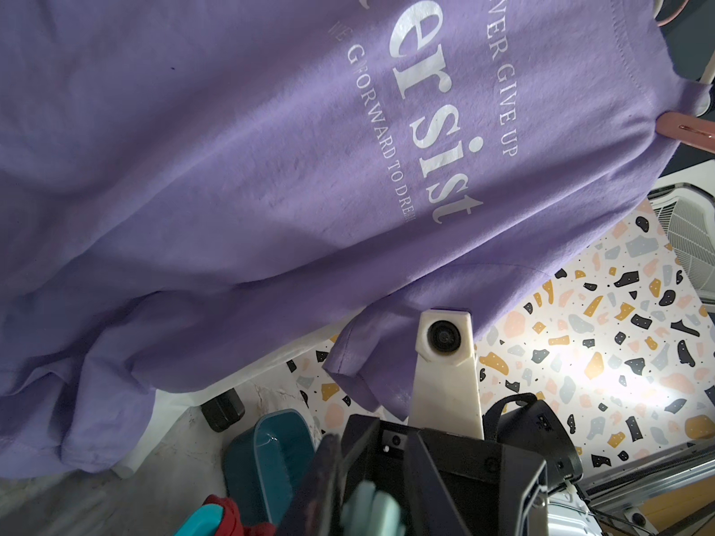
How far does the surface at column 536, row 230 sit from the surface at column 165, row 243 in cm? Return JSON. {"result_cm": 29}
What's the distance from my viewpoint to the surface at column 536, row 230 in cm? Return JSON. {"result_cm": 24}
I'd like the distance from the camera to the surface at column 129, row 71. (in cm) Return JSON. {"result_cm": 17}
